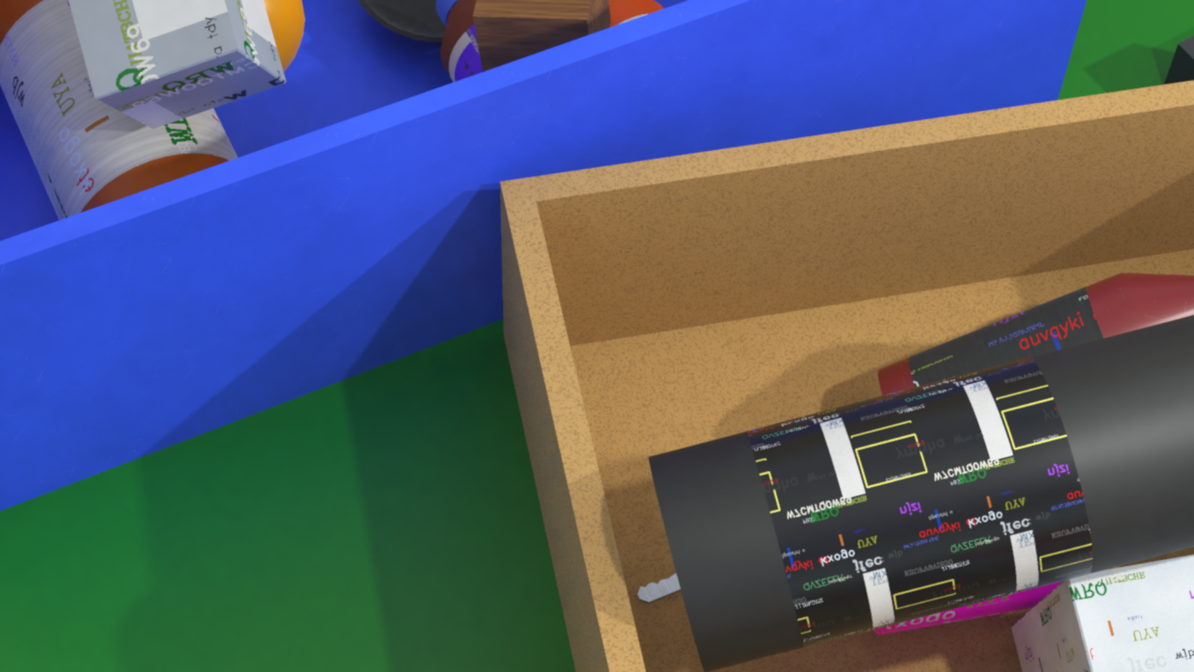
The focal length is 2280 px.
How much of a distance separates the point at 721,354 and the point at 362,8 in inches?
11.16

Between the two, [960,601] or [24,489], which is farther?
[24,489]

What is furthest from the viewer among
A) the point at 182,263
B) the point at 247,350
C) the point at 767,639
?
the point at 247,350

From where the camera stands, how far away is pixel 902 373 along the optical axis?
1012 millimetres

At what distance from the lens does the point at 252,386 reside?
3.427ft

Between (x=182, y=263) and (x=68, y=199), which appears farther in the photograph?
(x=68, y=199)

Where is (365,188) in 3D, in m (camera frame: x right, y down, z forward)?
(-0.098, -0.063, 0.967)

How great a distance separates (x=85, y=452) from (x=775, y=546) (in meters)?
0.34

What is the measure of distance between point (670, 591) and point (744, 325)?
0.15 metres

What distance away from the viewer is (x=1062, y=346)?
98.4cm

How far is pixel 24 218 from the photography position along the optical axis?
1120mm

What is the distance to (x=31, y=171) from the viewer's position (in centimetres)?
113.6

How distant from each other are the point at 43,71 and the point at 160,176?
9.4 cm

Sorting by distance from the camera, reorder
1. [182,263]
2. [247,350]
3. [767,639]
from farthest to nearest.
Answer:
1. [247,350]
2. [182,263]
3. [767,639]

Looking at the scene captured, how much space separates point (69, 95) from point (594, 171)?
0.835 ft

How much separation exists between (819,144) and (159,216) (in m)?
0.29

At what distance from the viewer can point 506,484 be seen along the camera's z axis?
1.04 meters

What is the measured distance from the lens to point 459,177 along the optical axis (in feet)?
3.25

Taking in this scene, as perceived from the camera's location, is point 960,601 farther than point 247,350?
No

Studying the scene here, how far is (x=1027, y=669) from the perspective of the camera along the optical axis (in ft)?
3.19

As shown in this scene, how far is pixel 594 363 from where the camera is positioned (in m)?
1.08

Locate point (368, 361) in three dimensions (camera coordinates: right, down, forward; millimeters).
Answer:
(-107, 12, 1071)

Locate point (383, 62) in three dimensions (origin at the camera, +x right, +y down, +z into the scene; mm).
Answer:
(-111, -142, 1181)
